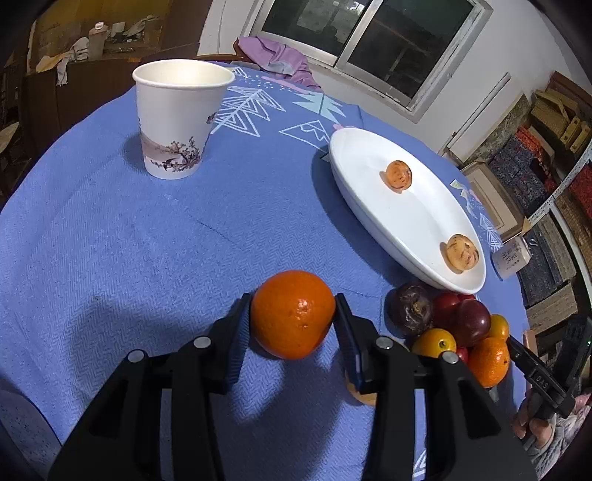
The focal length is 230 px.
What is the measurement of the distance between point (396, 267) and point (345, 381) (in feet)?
0.386

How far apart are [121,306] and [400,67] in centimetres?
160.8

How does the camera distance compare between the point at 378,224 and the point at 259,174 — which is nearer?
the point at 378,224

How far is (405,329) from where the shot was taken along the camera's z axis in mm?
145

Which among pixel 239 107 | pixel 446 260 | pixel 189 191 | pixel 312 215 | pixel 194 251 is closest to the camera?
pixel 194 251

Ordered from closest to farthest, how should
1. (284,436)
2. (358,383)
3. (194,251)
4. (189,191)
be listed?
(358,383) < (284,436) < (194,251) < (189,191)

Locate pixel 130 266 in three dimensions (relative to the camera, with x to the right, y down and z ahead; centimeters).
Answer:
(-9.6, 1.3, 10.9)

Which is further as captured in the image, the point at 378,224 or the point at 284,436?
the point at 378,224

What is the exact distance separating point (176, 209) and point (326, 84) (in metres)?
1.282

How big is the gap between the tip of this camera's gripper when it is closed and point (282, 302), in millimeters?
34

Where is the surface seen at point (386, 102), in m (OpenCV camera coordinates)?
(0.569, -0.850, 1.095)

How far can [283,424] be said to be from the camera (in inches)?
3.70

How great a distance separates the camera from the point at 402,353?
0.228 feet

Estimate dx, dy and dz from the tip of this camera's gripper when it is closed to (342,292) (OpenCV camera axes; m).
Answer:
(0.036, 0.000, 0.028)

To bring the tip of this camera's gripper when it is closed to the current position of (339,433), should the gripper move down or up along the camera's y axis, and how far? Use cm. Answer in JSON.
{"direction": "down", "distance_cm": 7.9}

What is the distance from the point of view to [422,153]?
472 mm

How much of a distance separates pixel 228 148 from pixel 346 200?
0.408 ft

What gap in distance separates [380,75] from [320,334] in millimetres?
1522

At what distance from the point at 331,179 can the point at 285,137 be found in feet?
0.262

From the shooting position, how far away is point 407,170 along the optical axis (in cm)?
25.4

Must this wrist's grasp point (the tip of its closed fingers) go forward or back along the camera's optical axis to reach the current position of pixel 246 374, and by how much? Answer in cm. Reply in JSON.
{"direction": "back", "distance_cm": 2.6}

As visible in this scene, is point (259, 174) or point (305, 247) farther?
point (259, 174)

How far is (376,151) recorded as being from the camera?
0.297 m

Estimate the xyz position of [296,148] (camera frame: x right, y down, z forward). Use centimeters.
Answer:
(0.5, -10.9, 24.6)

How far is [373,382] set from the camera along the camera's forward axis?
0.064 meters

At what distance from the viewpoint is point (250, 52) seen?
711 millimetres

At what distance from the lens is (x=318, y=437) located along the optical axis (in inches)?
3.70
